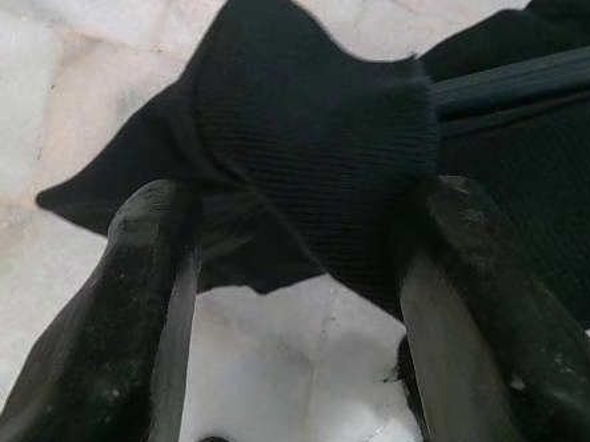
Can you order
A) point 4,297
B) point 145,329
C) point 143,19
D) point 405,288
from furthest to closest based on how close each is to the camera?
point 143,19 → point 4,297 → point 405,288 → point 145,329

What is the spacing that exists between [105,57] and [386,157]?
2.350 feet

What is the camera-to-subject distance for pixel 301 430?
0.685m

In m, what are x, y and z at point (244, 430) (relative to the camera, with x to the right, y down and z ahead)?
(-0.064, 0.258, 0.672)

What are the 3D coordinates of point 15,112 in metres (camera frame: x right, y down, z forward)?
(-0.374, -0.144, 0.685)

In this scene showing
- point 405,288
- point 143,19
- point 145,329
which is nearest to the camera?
point 145,329

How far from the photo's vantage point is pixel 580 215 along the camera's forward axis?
108 millimetres

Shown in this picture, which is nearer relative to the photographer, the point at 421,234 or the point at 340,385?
the point at 421,234

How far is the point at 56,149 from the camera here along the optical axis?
69.0cm

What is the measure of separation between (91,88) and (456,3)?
1.911ft

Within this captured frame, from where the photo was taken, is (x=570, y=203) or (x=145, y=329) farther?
(x=570, y=203)

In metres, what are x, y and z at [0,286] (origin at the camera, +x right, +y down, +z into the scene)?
(-0.370, 0.083, 0.653)

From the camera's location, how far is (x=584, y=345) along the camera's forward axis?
6.8 cm

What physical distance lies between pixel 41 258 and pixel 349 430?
44.7 cm

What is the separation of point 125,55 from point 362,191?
0.712 m

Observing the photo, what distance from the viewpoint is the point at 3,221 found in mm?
663

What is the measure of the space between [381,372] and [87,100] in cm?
53.3

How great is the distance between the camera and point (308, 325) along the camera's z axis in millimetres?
709

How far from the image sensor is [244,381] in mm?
682

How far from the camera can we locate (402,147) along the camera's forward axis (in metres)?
0.097

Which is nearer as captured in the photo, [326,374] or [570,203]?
[570,203]

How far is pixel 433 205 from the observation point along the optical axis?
0.084m

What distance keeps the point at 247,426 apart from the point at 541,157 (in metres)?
0.633
